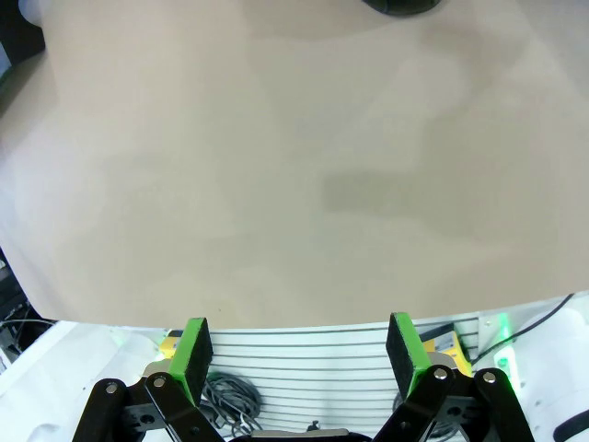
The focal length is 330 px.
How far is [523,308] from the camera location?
0.38 metres

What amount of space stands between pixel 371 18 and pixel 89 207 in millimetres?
388

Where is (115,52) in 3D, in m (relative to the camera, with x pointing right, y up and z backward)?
(-0.184, 0.180, -0.275)

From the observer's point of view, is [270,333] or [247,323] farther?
[270,333]

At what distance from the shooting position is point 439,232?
259 mm

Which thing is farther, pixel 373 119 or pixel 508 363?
pixel 508 363

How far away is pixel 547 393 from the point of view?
0.948ft

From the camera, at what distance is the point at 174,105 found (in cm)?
28.3

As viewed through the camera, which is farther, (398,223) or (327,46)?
(398,223)

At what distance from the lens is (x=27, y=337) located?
239.2cm

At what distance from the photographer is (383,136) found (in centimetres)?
24.2

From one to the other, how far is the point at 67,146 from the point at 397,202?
392 millimetres

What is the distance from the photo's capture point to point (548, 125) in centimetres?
19.3

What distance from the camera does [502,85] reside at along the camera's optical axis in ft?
0.64

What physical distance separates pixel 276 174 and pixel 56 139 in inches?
12.41

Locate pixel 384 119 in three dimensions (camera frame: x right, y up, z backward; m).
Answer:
(0.067, 0.081, -0.236)

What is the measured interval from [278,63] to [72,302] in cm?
54.5

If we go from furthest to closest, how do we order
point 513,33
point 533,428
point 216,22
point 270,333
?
point 270,333, point 533,428, point 216,22, point 513,33

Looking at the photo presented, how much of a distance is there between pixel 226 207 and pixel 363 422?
558mm

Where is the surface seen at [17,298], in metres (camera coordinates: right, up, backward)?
(-2.379, -0.611, -2.101)

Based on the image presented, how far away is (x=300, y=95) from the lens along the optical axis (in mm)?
247

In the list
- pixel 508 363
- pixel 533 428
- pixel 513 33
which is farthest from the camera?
pixel 508 363

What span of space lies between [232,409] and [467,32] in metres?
0.79
